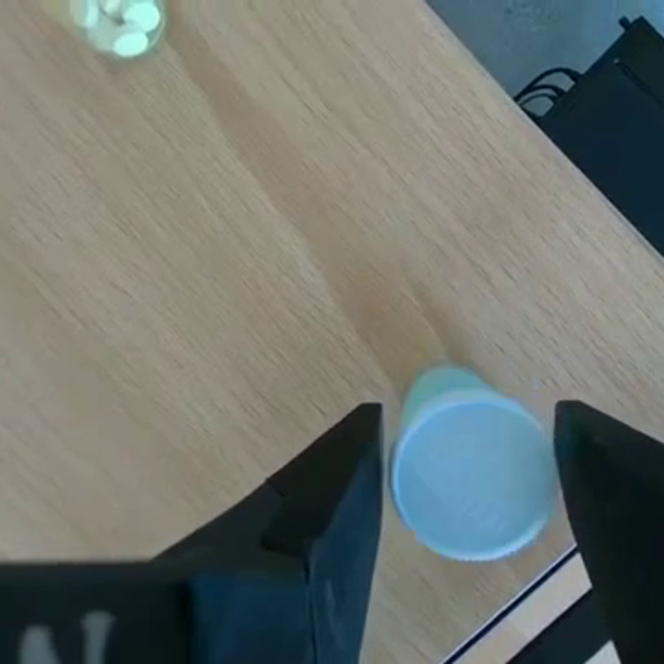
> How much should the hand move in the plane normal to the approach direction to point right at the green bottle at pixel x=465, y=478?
Left 0.1 centimetres, down 0.4 centimetres.
